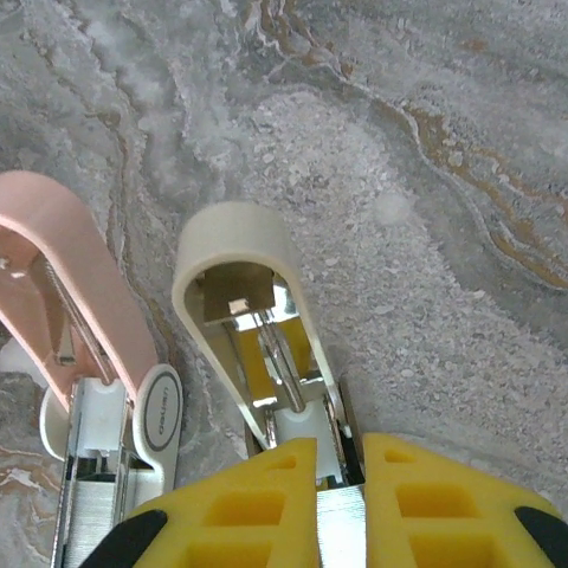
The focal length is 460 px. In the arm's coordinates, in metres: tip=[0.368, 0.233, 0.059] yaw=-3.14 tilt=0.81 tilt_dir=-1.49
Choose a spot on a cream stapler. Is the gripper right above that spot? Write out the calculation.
Cream stapler: at (240, 243)
Where the gripper would land: (345, 459)
Gap right in the image ~ -0.013 m
Gap up in the image ~ 0.033 m
Image right, in the arm's axes = (cos(yaw), sin(yaw)) = (cos(-3.14), sin(-3.14)) = (-1.000, -0.002)
Image up, in the arm's axes = (-sin(yaw), cos(yaw)) = (0.002, -1.000)
Move = gap right * image right + gap up * image up = -0.013 * (-1.000, -0.002) + 0.033 * (0.002, -1.000) = (0.013, -0.033) m
Target = tip + move = (0.368, 0.233) + (0.013, -0.033) = (0.381, 0.200) m
Distance to move = sqrt(0.013**2 + (-0.033)**2) = 0.035 m
Lined up (within 0.02 m)? 0.035 >= 0.02, so no
